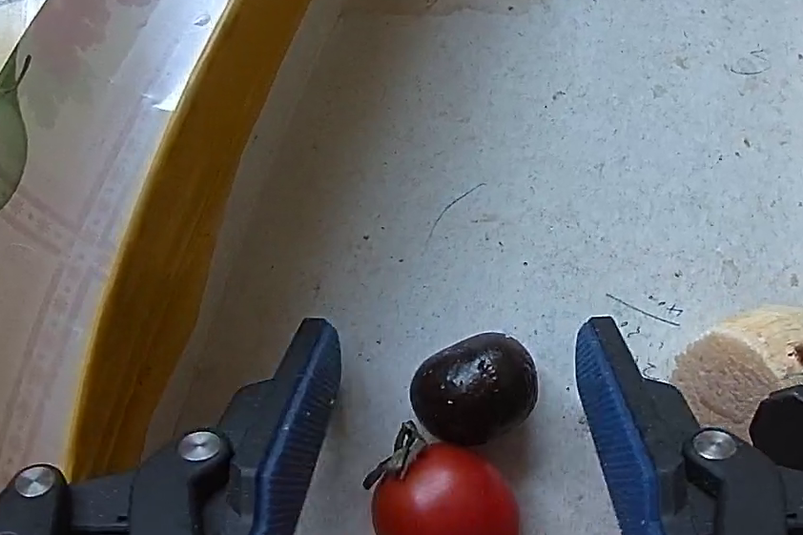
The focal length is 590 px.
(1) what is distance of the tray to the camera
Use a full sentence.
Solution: The camera sees the tray at a depth of 9.6 cm.
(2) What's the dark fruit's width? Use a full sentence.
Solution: In reality, the dark fruit is 2.7 cm wide.
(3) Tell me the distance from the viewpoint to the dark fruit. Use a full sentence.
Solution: In this image, the depth of the dark fruit is roughly 11.3 cm.
